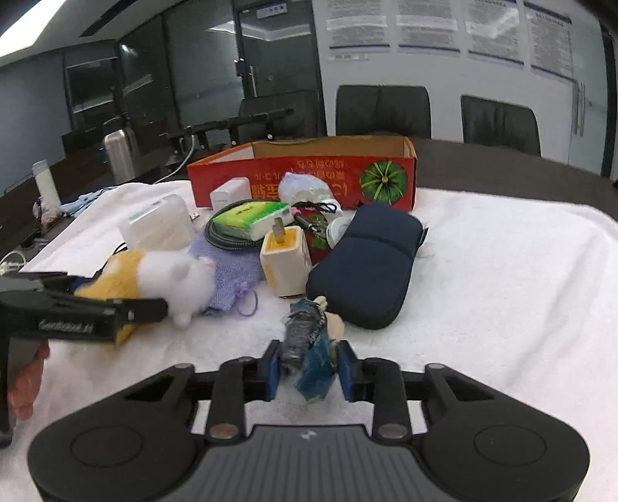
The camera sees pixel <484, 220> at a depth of 318 mm.
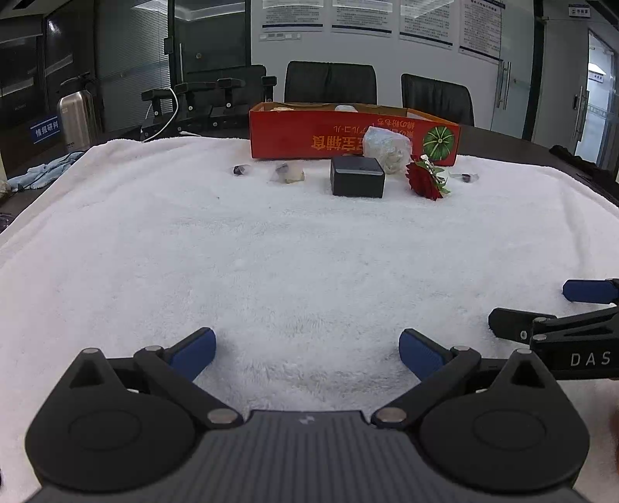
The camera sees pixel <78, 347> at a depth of 135 mm.
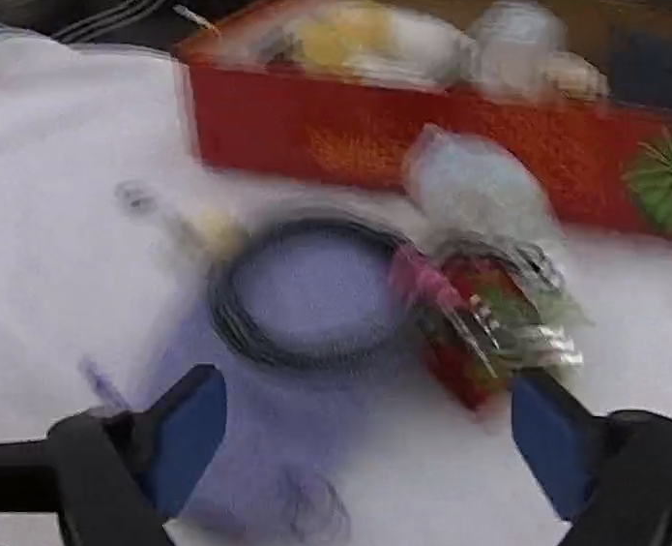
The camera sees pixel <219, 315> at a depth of 279 mm.
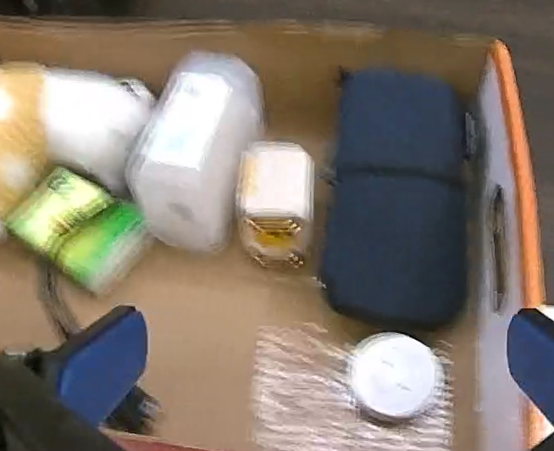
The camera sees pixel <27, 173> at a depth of 337 mm.
